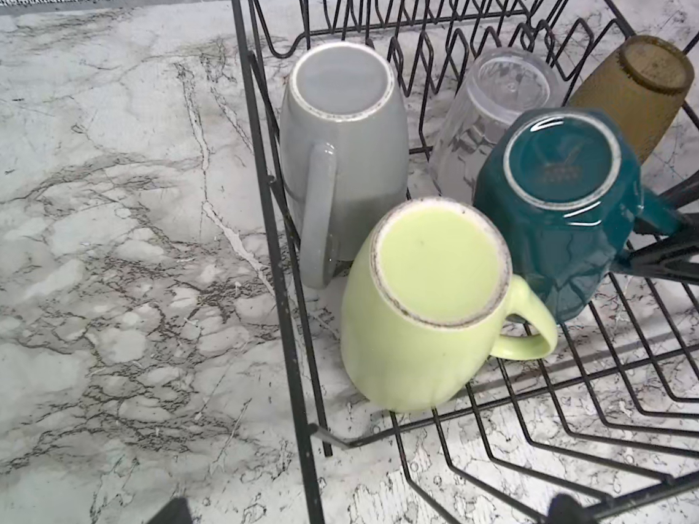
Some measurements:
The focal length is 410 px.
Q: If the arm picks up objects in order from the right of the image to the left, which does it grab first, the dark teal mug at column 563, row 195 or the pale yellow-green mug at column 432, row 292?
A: the dark teal mug
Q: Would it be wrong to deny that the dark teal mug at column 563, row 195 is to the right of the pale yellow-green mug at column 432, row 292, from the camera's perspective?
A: yes
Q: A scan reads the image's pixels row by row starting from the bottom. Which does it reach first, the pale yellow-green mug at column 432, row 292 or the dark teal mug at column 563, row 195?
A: the pale yellow-green mug
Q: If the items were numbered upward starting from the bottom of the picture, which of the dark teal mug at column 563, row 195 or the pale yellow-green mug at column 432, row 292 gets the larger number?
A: the dark teal mug
